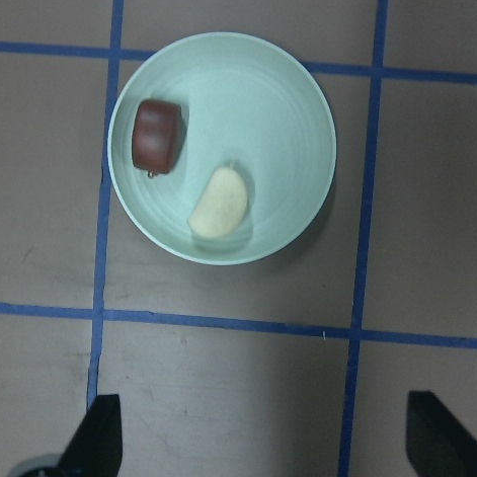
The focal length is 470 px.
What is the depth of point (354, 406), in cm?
44.0
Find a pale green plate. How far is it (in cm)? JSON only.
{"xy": [256, 114], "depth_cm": 42.9}
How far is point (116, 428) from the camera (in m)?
0.143
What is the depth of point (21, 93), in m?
0.435
